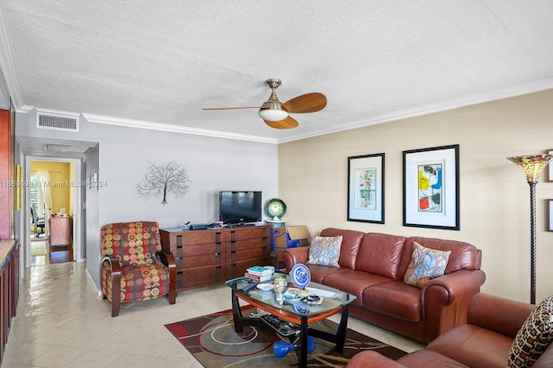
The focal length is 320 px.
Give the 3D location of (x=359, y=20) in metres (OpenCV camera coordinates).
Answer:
(0.51, -1.01, 1.97)

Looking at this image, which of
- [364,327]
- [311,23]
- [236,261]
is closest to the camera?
[311,23]

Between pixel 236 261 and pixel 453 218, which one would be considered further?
pixel 236 261

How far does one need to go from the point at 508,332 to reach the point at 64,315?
430 cm

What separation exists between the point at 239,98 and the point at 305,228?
277 centimetres

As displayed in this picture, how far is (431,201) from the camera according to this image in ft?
12.7

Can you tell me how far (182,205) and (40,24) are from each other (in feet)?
11.1

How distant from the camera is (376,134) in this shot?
4.52m

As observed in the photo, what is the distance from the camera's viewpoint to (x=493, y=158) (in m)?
3.38

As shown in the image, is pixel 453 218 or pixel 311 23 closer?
pixel 311 23

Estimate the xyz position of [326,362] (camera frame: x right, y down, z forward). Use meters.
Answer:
(0.42, 1.47, 2.63)

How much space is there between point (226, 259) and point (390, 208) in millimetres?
2530

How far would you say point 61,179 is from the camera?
9.47 meters

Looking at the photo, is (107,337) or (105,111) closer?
(107,337)

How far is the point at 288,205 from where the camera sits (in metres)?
6.03

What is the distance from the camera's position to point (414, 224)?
13.2ft

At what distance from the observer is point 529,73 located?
9.32 feet

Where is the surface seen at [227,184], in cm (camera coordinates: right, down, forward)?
(-87, 2, 565)

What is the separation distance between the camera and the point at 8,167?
10.5 feet

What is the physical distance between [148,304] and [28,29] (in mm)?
3209

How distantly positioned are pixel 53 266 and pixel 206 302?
3.78 meters

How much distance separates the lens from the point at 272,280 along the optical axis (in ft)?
11.1

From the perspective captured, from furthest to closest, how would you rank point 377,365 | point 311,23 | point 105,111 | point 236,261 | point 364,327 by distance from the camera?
point 236,261 > point 105,111 > point 364,327 > point 311,23 > point 377,365
